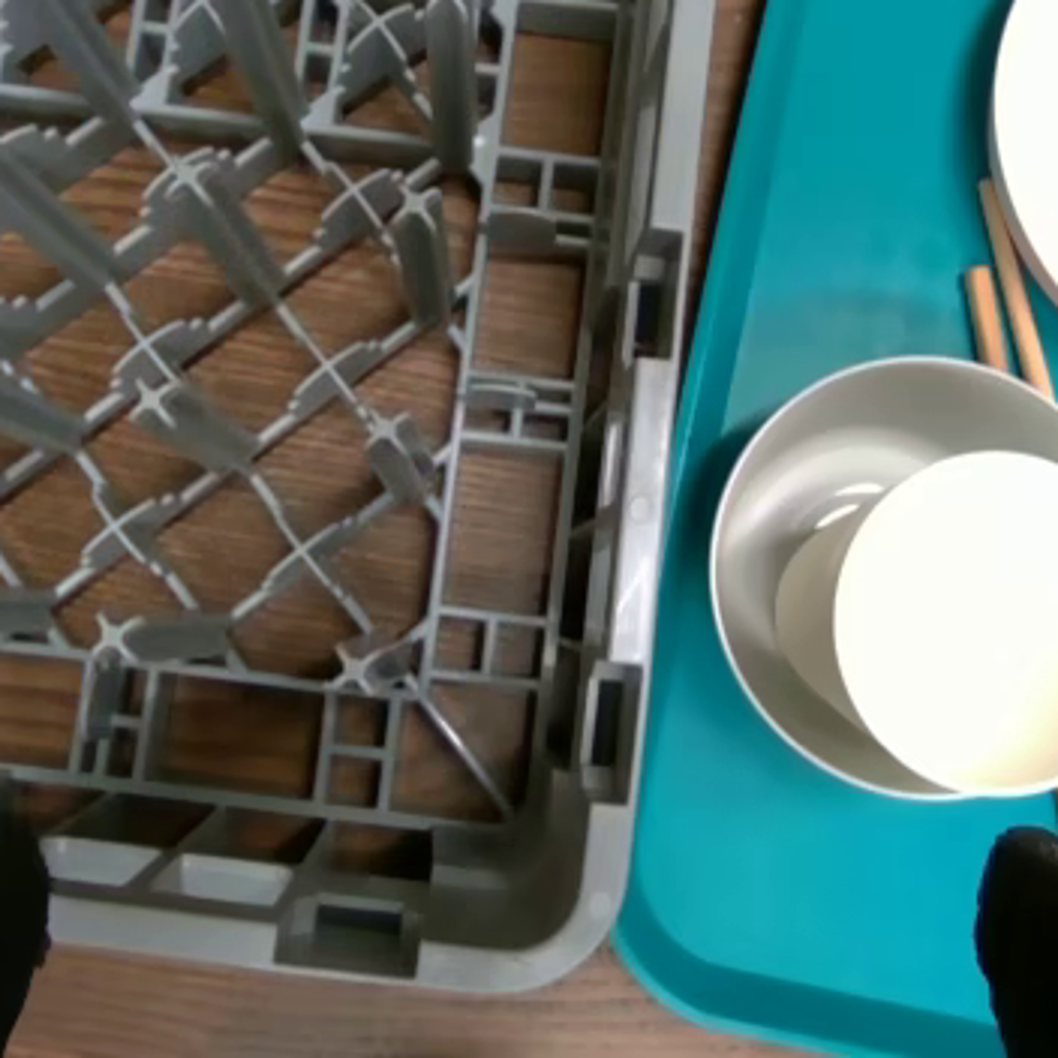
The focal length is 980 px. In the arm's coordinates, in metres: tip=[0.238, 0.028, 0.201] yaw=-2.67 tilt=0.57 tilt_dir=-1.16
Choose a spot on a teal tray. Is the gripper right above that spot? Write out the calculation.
Teal tray: at (798, 918)
Where the gripper would land: (483, 706)
Error right in the picture: about 0.097 m
Error up in the picture: about -0.064 m
Picture right, in the arm's axes = (cos(yaw), sin(yaw)) = (cos(-2.67), sin(-2.67)) = (-0.891, -0.454)
Picture up, in the arm's axes = (-sin(yaw), cos(yaw)) = (0.454, -0.891)
Move = error right * picture right + error up * picture up = 0.097 * (-0.891, -0.454) + (-0.064) * (0.454, -0.891) = (-0.115, 0.013) m
Target = tip + move = (0.238, 0.028) + (-0.115, 0.013) = (0.123, 0.041) m
Distance to move = sqrt((-0.115)^2 + 0.013^2) = 0.116 m
Lined up (within 0.02 m)? 0.116 >= 0.02, so no
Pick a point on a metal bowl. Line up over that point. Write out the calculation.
Metal bowl: at (897, 413)
Where the gripper would land: (483, 706)
Error right in the picture: about 0.121 m
Error up in the picture: about 0.088 m
Picture right, in the arm's axes = (cos(yaw), sin(yaw)) = (cos(-2.67), sin(-2.67)) = (-0.891, -0.454)
Picture up, in the arm's axes = (-sin(yaw), cos(yaw)) = (0.454, -0.891)
Move = error right * picture right + error up * picture up = 0.121 * (-0.891, -0.454) + 0.088 * (0.454, -0.891) = (-0.068, -0.133) m
Target = tip + move = (0.238, 0.028) + (-0.068, -0.133) = (0.170, -0.105) m
Distance to move = sqrt((-0.068)^2 + (-0.133)^2) = 0.149 m
Lined up before moving (within 0.02 m)? 0.149 >= 0.02, so no
